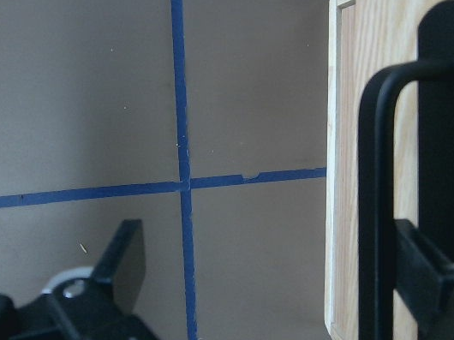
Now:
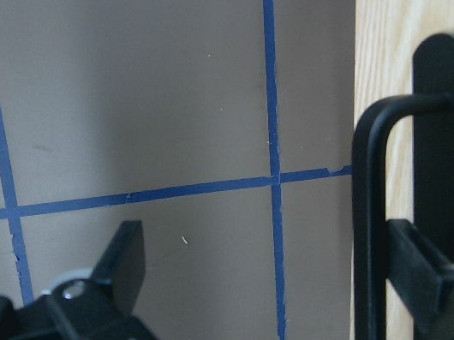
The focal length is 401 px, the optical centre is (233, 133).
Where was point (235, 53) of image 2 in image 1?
[141, 49]
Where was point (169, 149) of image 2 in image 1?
[66, 148]
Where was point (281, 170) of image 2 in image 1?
[191, 175]
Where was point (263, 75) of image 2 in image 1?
[171, 74]
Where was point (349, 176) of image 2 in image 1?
[266, 183]
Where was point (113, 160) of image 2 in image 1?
[4, 158]
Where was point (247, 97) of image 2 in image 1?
[154, 96]
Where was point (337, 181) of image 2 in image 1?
[253, 189]
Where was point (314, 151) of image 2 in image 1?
[227, 156]
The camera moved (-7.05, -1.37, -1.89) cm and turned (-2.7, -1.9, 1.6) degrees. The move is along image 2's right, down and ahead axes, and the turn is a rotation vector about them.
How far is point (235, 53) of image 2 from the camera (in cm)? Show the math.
Match in image 1: (141, 49)
Lens distortion: small
With the camera's turn undone = (141, 49) rotated by (2.7, 1.9, -1.6) degrees = (151, 32)
Disparity in x = 151 - 235 = -84 px
Pixels from centre = 151 - 233 = -82 px
Depth = (focal length * move right - pixels from centre * move ahead) / disparity = (401 * (-7.05) - (-82) * (-1.89)) / (-84) = (-2827.05 - 154.98) / (-84) = -2982.03 / (-84) = 35.5 cm
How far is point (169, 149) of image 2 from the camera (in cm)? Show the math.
Match in image 1: (66, 148)
Lens distortion: small
With the camera's turn undone = (66, 148) rotated by (2.7, 1.9, -1.6) degrees = (82, 133)
Disparity in x = 82 - 169 = -87 px
Pixels from centre = 82 - 233 = -151 px
Depth = (focal length * move right - pixels from centre * move ahead) / disparity = (401 * (-7.05) - (-151) * (-1.89)) / (-87) = (-2827.05 - 285.39) / (-87) = -3112.44 / (-87) = 35.8 cm
